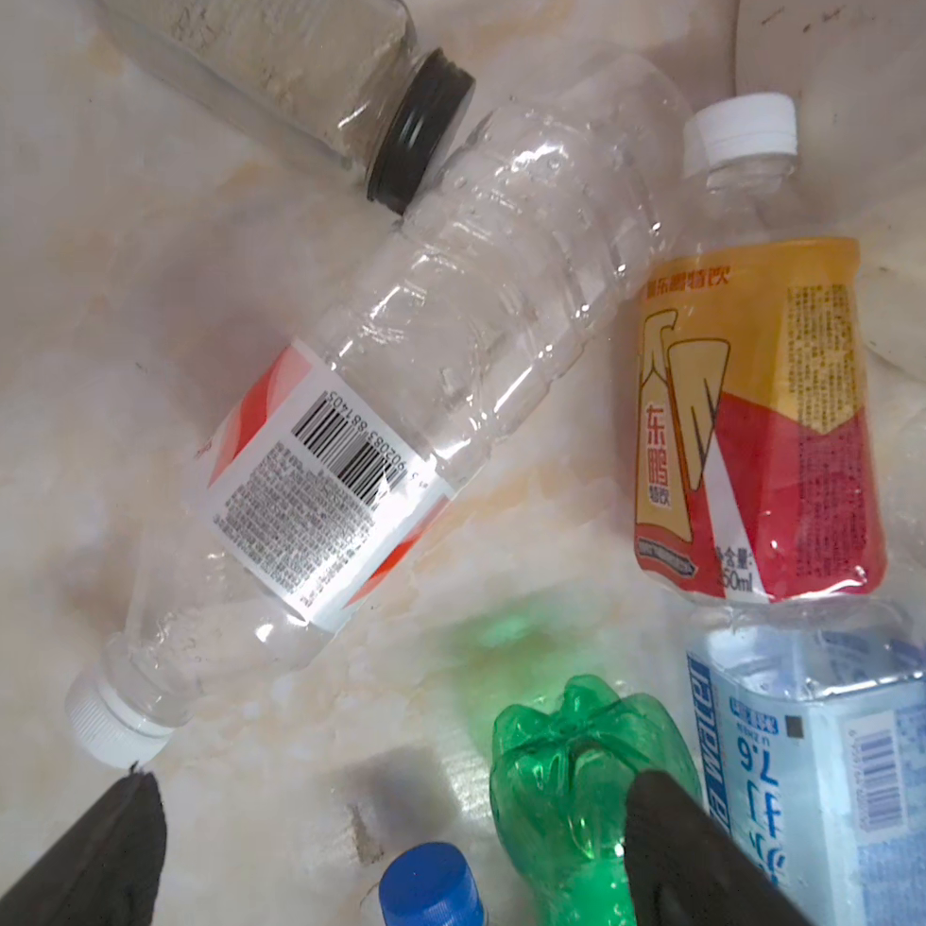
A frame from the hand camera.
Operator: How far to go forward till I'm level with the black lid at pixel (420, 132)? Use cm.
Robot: 13.3 cm
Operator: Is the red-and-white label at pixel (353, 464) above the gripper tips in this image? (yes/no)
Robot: yes
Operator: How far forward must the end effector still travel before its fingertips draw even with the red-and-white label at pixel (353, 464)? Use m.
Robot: 0.073 m
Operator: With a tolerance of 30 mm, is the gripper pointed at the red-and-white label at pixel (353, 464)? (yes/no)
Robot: yes
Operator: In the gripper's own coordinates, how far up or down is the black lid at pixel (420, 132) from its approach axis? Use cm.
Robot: up 8.4 cm
